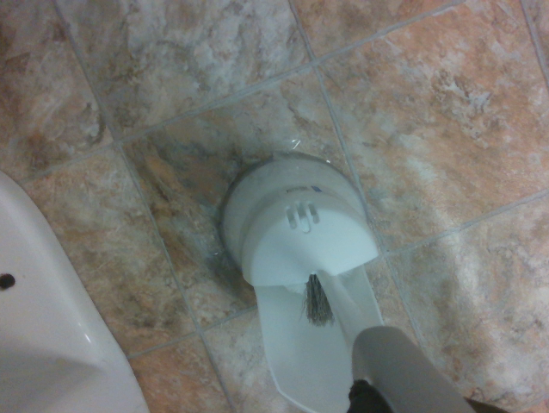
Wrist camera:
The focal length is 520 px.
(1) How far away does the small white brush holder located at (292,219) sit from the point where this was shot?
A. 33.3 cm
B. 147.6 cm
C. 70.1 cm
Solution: A. 33.3 cm
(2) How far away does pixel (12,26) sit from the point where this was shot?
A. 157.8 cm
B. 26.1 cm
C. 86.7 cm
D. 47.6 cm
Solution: D. 47.6 cm
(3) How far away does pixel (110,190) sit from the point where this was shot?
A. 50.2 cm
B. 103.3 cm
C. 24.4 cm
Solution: A. 50.2 cm
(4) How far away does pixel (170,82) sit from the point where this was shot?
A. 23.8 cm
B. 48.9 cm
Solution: B. 48.9 cm
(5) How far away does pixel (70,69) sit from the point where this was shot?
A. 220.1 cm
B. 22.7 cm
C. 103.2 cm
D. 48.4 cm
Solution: D. 48.4 cm
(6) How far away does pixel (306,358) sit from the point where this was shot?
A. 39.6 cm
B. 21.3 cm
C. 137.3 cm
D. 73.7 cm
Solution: A. 39.6 cm
